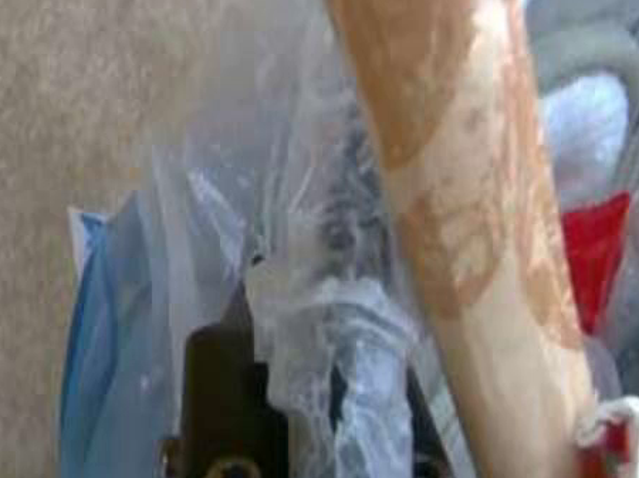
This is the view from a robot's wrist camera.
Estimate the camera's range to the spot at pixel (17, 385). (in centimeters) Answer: 37.2 cm.
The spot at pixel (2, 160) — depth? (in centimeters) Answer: 41.1 cm.
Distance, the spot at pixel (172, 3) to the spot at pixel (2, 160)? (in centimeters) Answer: 16.6 cm.
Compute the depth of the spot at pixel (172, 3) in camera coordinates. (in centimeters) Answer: 51.7 cm.
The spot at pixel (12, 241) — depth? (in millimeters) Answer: 398 mm.
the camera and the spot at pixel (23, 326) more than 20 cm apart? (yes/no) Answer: Yes.
